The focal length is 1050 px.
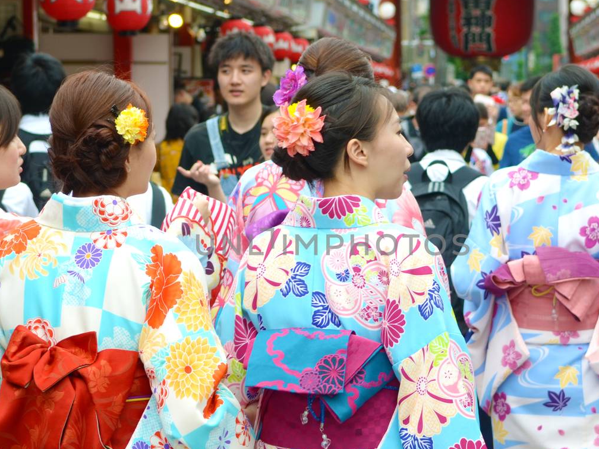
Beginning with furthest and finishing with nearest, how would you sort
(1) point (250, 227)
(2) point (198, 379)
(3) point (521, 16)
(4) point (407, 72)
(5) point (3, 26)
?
1. (4) point (407, 72)
2. (3) point (521, 16)
3. (5) point (3, 26)
4. (1) point (250, 227)
5. (2) point (198, 379)

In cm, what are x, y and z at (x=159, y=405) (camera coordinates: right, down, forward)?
(-30, 38, 223)

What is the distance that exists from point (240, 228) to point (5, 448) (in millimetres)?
1291

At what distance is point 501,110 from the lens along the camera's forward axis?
14109 mm

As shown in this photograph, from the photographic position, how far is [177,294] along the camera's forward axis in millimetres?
2292

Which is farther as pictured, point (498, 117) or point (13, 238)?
point (498, 117)

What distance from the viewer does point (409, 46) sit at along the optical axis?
201ft

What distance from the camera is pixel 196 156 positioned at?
4.68 m

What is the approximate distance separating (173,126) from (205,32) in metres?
7.48

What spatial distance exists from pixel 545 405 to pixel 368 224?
4.78 feet

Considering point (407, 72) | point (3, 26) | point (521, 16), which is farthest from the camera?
point (407, 72)

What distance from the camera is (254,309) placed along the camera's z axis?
2433mm

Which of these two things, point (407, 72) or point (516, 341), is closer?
point (516, 341)

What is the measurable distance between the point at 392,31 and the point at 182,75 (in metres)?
21.5

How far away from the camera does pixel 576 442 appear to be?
349cm

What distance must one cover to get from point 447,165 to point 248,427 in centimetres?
228

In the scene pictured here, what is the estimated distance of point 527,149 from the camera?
6897 mm

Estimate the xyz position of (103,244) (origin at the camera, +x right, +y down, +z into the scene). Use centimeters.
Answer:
(-43, 5, 231)

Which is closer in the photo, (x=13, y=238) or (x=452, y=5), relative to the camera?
(x=13, y=238)

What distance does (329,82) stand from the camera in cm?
249

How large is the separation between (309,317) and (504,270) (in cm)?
134

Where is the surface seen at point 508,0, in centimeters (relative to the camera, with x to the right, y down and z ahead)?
(745, -797, 3715)

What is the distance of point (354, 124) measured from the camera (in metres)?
2.44
